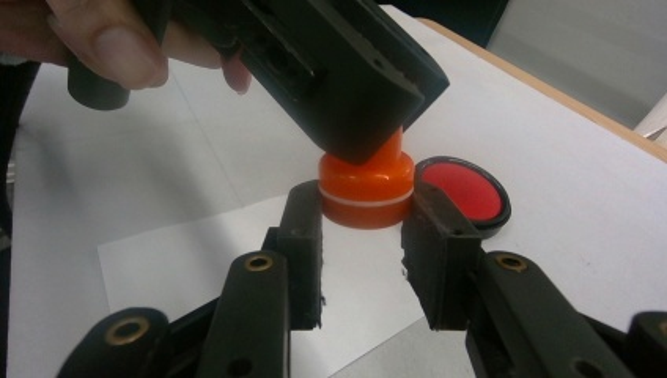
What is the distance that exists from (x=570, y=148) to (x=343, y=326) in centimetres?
29.0

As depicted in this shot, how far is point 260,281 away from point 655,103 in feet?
5.472

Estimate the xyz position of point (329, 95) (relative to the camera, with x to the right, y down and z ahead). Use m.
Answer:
(-0.001, -0.020, 0.072)

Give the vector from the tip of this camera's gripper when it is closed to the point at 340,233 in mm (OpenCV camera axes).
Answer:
(-4, 20, 88)

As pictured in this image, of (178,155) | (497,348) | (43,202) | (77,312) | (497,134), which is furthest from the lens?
(497,134)

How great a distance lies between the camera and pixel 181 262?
0.171 metres

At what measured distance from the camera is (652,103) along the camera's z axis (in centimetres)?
122.0

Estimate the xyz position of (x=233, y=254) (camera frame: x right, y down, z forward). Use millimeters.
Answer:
(-52, 34, 178)

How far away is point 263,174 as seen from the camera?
0.740 feet

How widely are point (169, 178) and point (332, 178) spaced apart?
0.166 m

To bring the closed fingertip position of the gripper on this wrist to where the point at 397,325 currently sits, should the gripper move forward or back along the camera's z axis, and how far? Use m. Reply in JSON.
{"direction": "forward", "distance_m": 0.053}

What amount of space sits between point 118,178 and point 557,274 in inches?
10.63

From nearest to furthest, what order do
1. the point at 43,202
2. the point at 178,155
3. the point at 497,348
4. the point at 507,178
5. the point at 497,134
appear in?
1. the point at 497,348
2. the point at 43,202
3. the point at 178,155
4. the point at 507,178
5. the point at 497,134

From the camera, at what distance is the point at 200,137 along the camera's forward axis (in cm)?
24.2

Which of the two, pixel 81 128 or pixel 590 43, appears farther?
pixel 590 43

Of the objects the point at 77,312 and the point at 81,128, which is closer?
the point at 77,312

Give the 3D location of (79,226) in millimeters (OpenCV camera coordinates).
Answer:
(-131, 19, 176)

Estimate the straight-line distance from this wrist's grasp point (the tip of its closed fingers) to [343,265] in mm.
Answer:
80

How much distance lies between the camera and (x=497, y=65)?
0.503 metres

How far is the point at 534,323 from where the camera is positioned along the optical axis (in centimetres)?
5.2

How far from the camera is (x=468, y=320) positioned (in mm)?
75

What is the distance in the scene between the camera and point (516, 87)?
40.5 cm

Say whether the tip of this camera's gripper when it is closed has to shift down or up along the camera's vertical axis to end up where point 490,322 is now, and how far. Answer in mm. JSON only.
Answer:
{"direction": "down", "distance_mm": 19}

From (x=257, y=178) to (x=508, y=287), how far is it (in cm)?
18.2

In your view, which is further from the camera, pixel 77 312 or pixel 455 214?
pixel 77 312

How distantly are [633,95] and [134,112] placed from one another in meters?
1.637

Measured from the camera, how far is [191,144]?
0.236 metres
